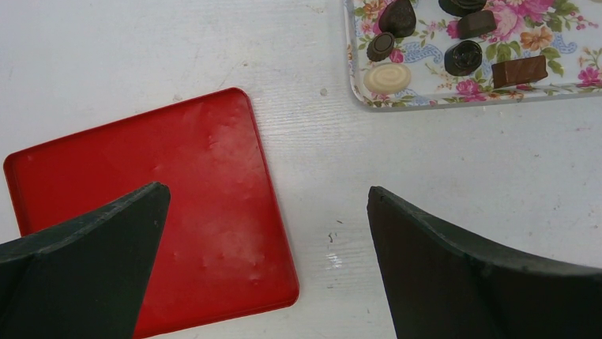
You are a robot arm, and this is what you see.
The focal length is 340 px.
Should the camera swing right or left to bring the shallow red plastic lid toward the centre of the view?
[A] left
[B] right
A
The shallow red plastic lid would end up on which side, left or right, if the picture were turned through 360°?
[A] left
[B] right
A
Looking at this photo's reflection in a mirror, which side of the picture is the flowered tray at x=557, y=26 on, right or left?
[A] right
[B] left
B
